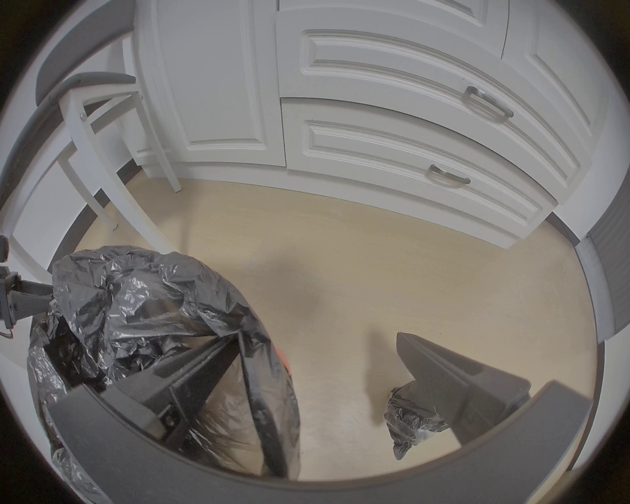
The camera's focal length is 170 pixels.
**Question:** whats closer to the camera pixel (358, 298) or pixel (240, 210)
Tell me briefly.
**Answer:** Of pixel (358, 298) and pixel (240, 210), the camera is closer to pixel (358, 298).

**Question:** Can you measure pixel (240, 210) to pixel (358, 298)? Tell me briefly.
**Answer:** The actual distance between pixel (240, 210) and pixel (358, 298) is close to 15.2 in.

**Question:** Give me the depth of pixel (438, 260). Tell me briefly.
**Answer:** From where the picture was taken, pixel (438, 260) is about 14.9 in away.

